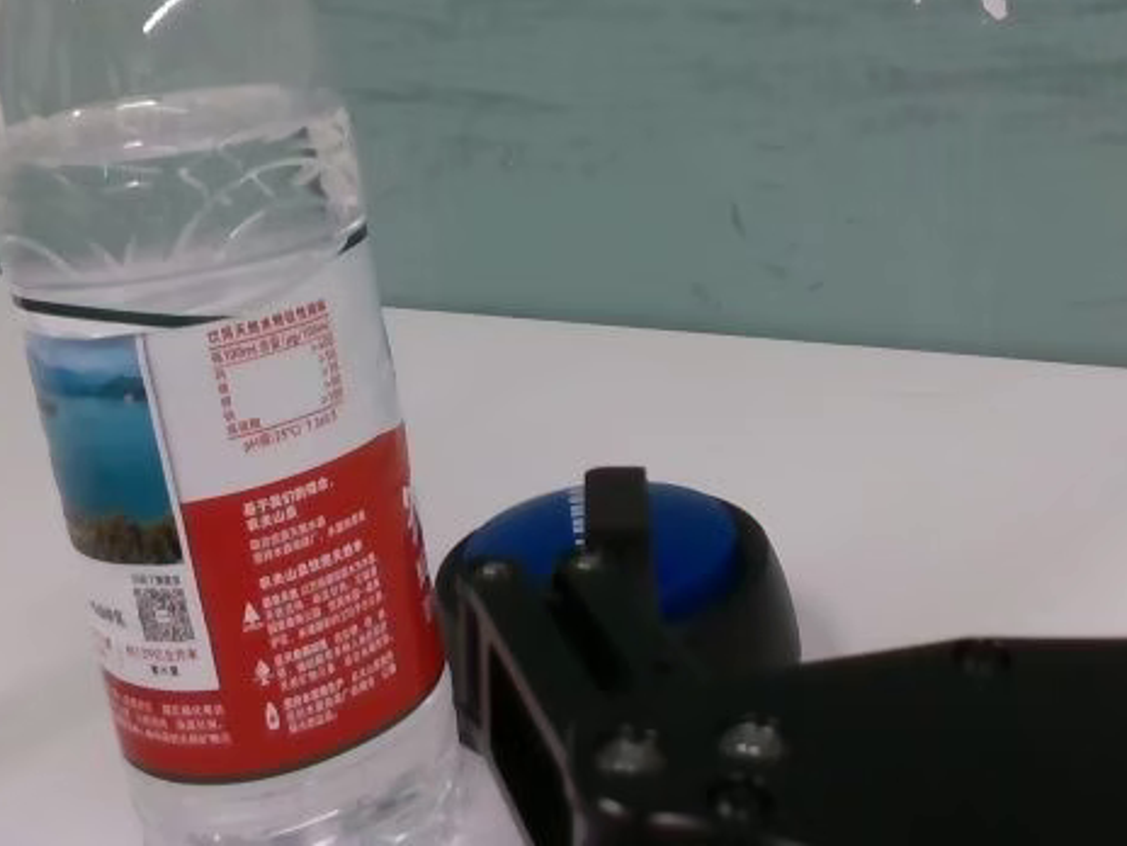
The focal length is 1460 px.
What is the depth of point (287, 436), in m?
0.252
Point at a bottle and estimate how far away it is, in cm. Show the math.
Position in the image: (176, 188)
Edge pixels: (12, 296), (366, 233)
Size in the image = √((366 - 12)² + (296 - 233)²) = 360 px
Actual size ≈ 6.0 cm
Distance from the camera = focal length × actual size / size in the image = 1460 × 6.0 / 360 = 24.3 cm
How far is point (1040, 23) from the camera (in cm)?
48.1
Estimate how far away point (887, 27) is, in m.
0.511
